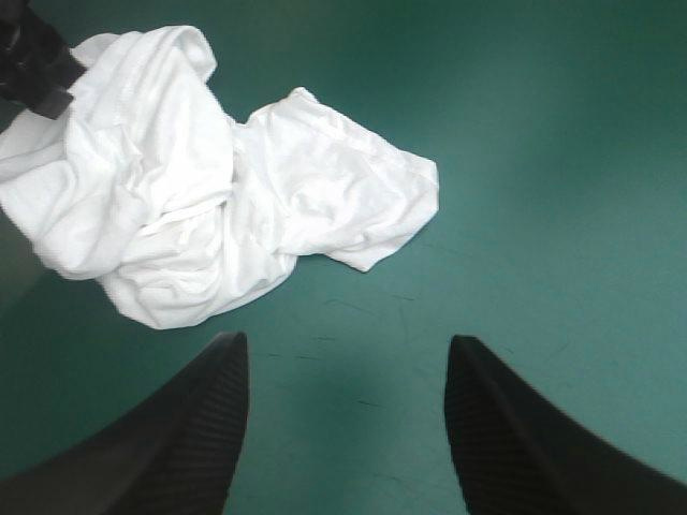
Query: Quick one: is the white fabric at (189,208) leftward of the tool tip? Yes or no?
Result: yes
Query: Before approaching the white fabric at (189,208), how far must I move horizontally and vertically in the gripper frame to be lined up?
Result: 11.1 cm left, then 4.5 cm down
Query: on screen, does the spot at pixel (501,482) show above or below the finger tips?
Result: below
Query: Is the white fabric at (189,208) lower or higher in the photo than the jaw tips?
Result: higher
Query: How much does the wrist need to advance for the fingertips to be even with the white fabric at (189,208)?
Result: 25.7 cm
